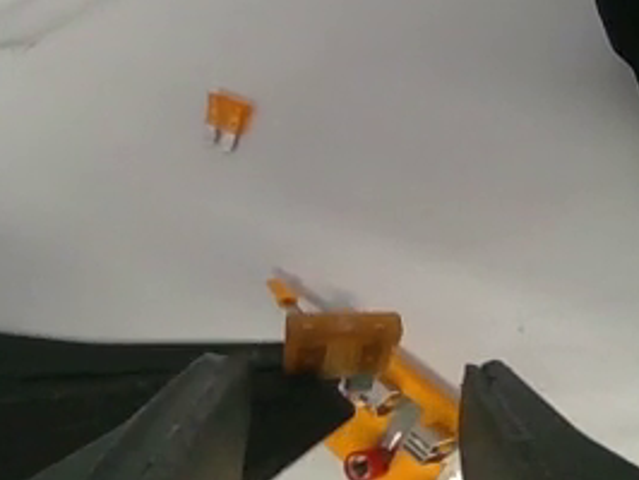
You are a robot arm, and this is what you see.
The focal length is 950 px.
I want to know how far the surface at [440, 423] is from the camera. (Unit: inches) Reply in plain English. The surface at [440, 423] lies at roughly 11.8 in from the camera.
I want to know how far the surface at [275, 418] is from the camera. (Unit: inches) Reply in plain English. The surface at [275, 418] lies at roughly 6.3 in from the camera.
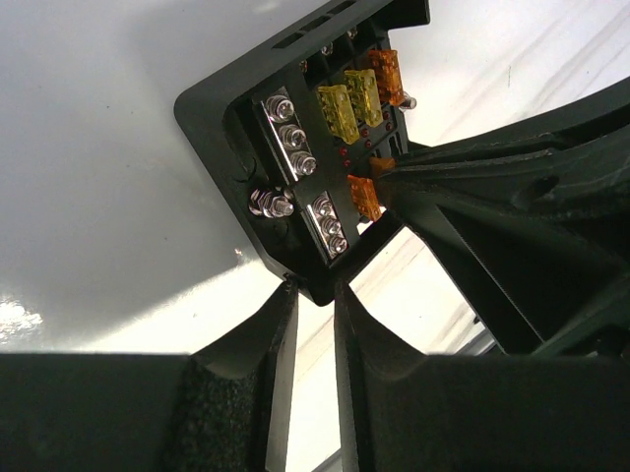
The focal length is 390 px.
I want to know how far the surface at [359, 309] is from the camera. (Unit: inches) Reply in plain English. The surface at [359, 309] lies at roughly 4.3 in from the camera.
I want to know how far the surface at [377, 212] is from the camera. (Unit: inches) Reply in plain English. The surface at [377, 212] lies at roughly 6.0 in from the camera.
